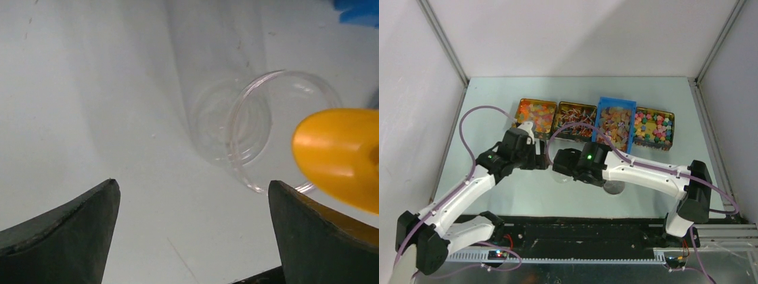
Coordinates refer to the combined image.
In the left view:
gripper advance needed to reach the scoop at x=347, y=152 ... 1.7 centimeters.
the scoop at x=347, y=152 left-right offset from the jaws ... Right by 8.4 centimeters.
